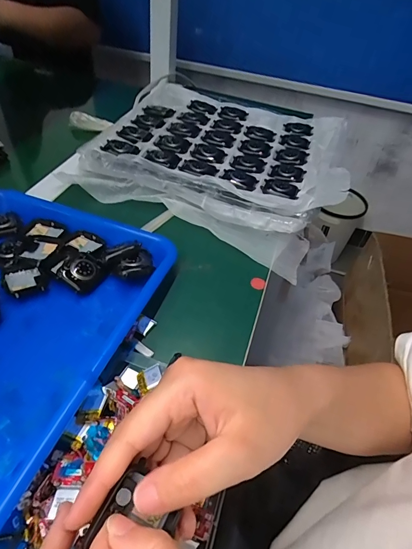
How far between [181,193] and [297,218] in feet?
0.495

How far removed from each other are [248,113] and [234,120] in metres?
0.035

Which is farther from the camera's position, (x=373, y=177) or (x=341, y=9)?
(x=373, y=177)

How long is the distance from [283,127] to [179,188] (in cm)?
20.7

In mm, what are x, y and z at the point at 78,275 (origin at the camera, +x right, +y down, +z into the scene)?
(-122, 1, 341)

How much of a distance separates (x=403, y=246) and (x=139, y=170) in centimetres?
71.7

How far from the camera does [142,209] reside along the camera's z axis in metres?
0.454

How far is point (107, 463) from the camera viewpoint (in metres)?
0.163

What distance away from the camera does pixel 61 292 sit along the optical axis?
13.43 inches

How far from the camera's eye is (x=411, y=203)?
3.733 feet

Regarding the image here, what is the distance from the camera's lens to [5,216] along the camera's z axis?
39.9 cm

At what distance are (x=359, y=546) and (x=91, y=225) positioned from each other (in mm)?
367

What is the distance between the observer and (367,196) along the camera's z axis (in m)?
1.158

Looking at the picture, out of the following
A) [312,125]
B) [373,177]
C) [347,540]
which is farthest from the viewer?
[373,177]

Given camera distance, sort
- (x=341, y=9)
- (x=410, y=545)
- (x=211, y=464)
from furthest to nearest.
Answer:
(x=341, y=9), (x=410, y=545), (x=211, y=464)

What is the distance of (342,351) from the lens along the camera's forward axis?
2.598 ft

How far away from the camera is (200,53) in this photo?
98.2cm

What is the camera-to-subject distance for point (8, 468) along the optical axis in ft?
0.736

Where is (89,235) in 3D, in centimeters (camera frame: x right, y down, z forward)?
(-13.2, -4.4, 40.1)

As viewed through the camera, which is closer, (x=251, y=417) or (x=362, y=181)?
(x=251, y=417)

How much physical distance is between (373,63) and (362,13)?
0.532 feet

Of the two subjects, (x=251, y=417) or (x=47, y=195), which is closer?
(x=251, y=417)

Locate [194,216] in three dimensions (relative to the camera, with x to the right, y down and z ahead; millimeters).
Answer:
(-15, -74, 450)
